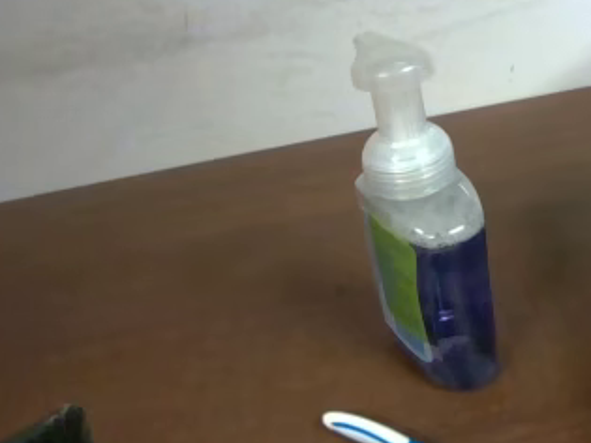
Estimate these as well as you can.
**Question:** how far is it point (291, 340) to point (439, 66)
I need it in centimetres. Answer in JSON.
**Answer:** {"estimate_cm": 33.7}

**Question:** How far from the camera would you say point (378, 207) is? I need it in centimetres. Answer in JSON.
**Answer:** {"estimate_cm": 26.6}

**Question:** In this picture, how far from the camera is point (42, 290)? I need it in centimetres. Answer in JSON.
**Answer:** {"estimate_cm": 51.8}

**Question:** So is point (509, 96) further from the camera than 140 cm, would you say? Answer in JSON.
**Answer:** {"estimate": false}

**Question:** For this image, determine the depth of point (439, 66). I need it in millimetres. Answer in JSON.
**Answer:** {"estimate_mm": 585}

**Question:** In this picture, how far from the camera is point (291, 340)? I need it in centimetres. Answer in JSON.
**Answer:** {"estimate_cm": 38.1}

